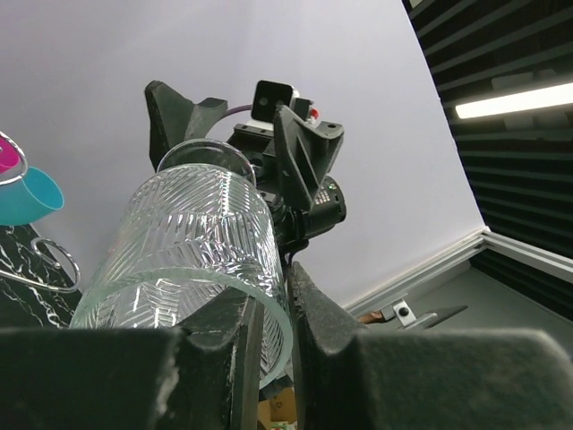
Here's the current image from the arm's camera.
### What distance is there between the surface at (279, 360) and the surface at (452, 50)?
3092 mm

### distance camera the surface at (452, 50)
2608 mm

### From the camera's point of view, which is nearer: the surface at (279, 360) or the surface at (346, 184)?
The surface at (279, 360)

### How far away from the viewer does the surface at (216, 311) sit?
88 mm

